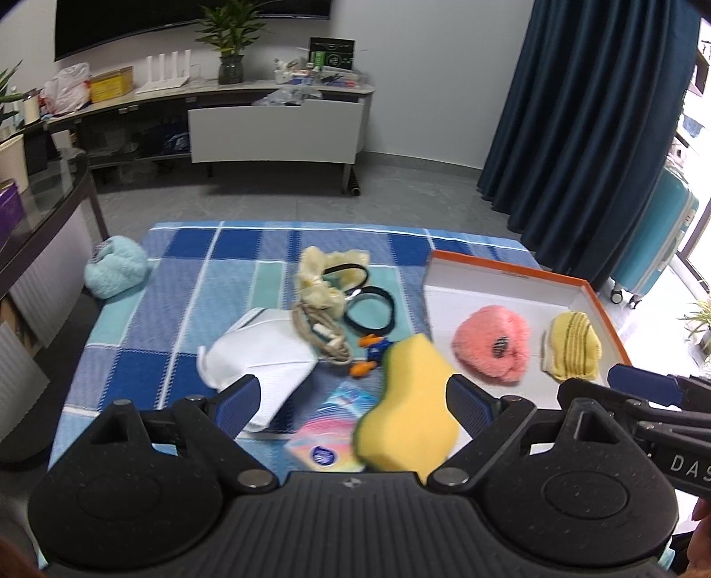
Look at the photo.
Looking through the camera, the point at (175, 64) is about 101.3 cm away.
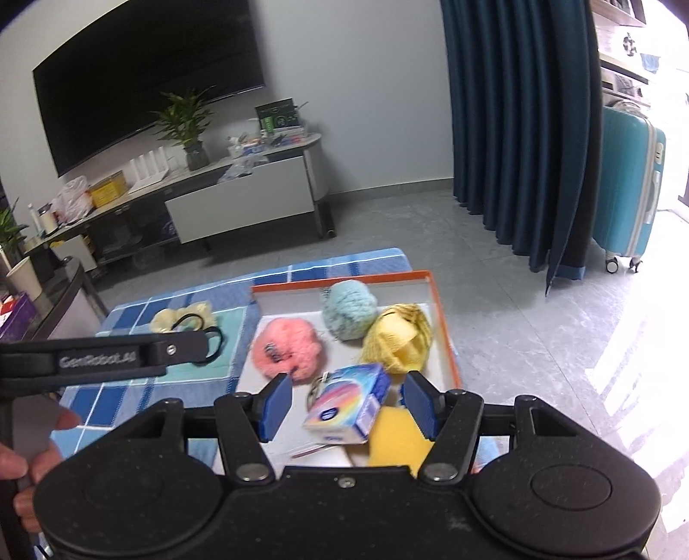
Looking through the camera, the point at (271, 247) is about 145.3 cm away.
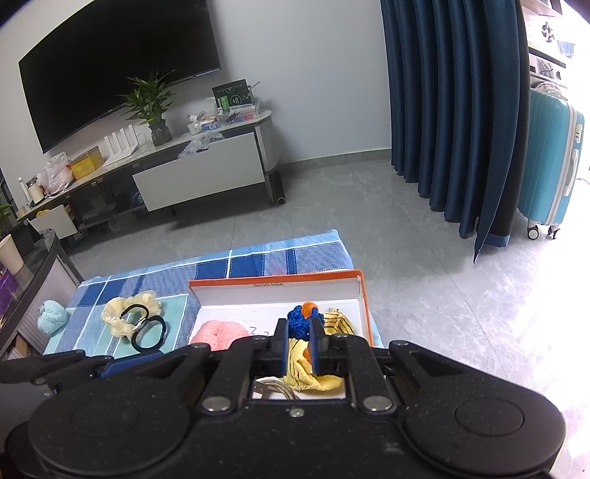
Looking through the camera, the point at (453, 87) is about 73.9 cm away.
